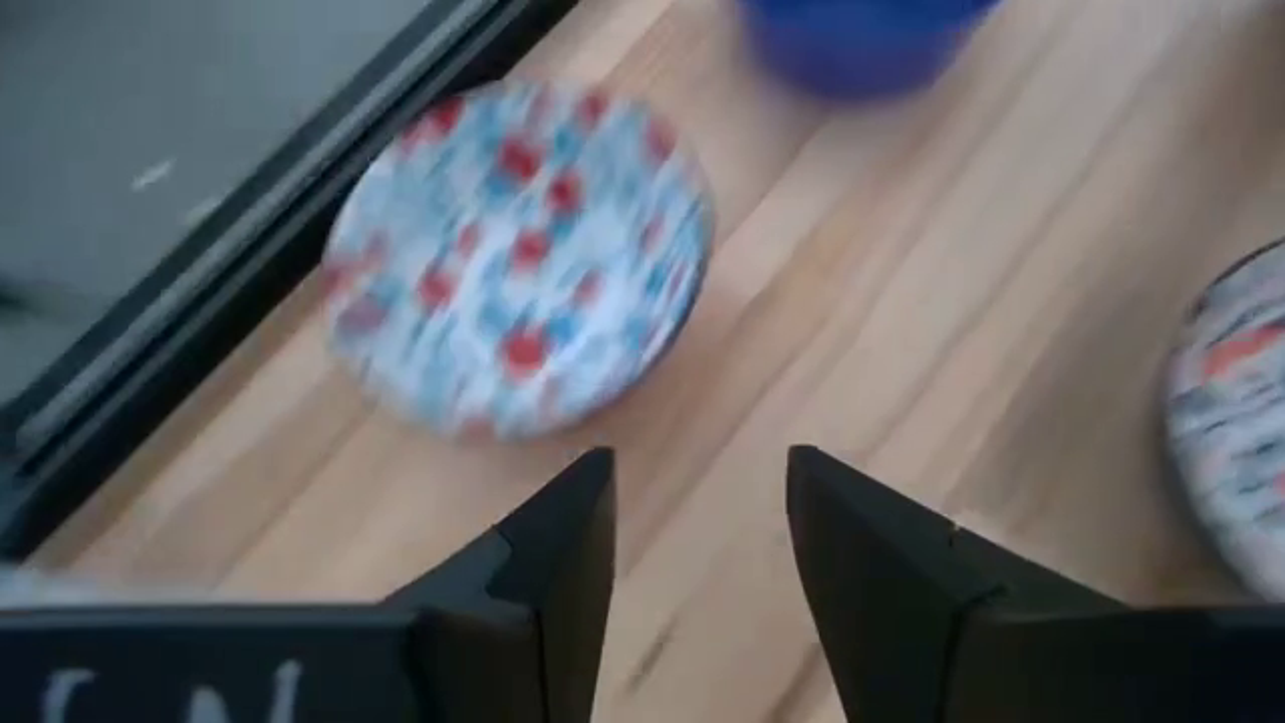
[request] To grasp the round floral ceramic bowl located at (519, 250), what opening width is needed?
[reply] About 12.0 centimeters.
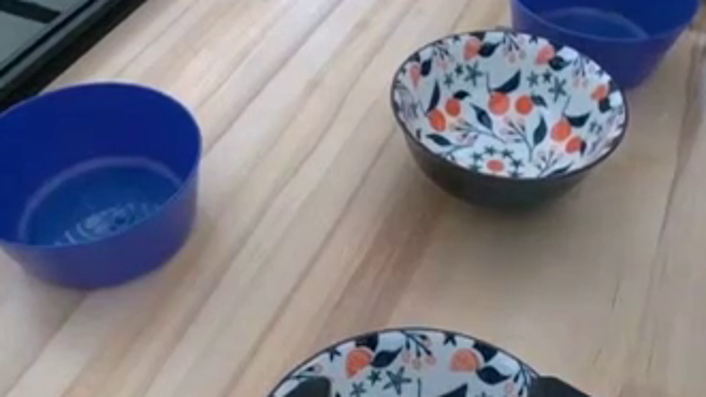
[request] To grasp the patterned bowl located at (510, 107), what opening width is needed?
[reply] About 11.5 centimeters.
